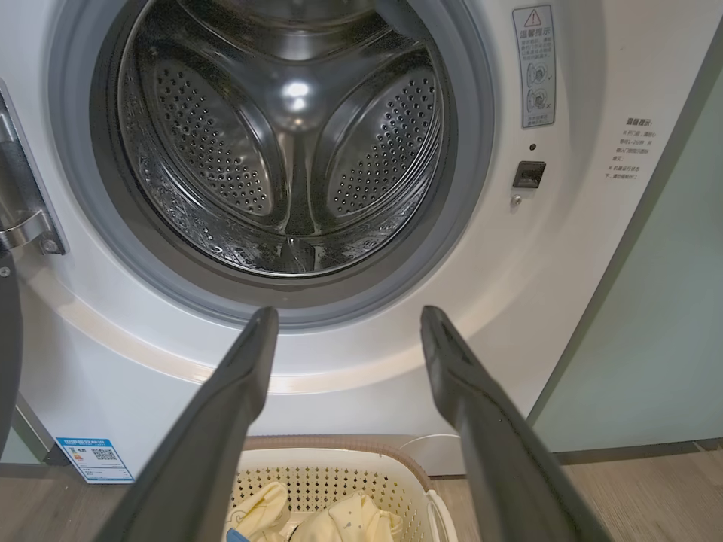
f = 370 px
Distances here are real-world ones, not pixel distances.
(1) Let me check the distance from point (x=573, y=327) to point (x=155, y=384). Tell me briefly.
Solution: Roughly 43.1 centimetres in a straight line.
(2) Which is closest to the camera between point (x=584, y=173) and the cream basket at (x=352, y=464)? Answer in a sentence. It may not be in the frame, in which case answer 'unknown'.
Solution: Point (x=584, y=173) is in front.
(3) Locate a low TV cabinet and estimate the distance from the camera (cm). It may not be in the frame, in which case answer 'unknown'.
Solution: unknown
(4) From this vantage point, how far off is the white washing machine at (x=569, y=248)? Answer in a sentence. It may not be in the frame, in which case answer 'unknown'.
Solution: That's 31.7 centimetres.
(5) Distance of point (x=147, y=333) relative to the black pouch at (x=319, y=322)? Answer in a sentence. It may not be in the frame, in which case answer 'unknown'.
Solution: unknown
